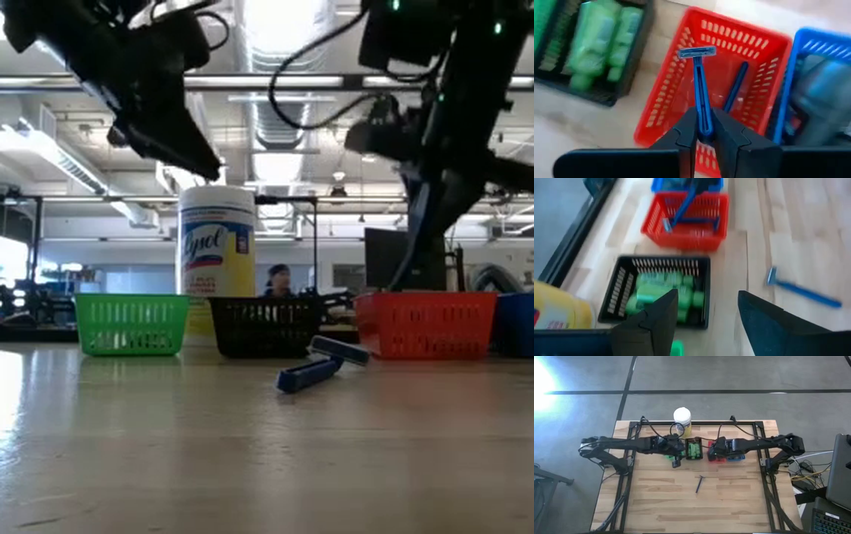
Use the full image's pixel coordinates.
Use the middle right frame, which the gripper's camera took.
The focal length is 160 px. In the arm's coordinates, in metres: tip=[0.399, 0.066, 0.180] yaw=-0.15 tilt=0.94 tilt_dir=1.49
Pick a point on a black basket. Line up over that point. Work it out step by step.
Black basket: at (621, 289)
Going straight down, the gripper lands at: (710, 339)
Gap right in the picture ≈ -0.146 m
Gap up in the picture ≈ 0.075 m
Picture right, in the arm's axes = (cos(yaw), sin(yaw)) = (cos(-0.15), sin(-0.15)) = (0.989, -0.149)
Picture up, in the arm's axes = (-sin(yaw), cos(yaw)) = (0.149, 0.989)
Move = gap right × picture right + gap up × picture up = -0.146 × (0.989, -0.149) + 0.075 × (0.149, 0.989) = (-0.133, 0.096) m
New position = tip + move = (0.399, 0.066) + (-0.133, 0.096) = (0.266, 0.162) m
Distance to move = √((-0.133)² + 0.096²) = 0.164 m
Lined up before the move (within 0.02 m)? 0.164 ≥ 0.02, so no
